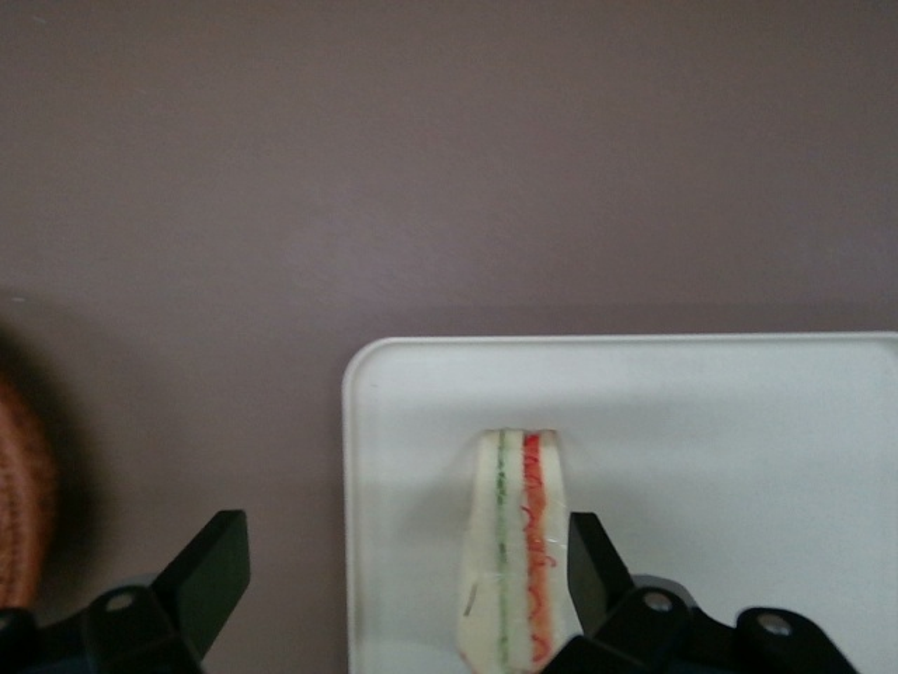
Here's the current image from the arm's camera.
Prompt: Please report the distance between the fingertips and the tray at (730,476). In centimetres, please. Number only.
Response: 27.1

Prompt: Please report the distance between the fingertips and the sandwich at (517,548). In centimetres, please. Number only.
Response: 15.9

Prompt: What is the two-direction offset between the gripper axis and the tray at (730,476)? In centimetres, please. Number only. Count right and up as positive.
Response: [19.3, -6.4]

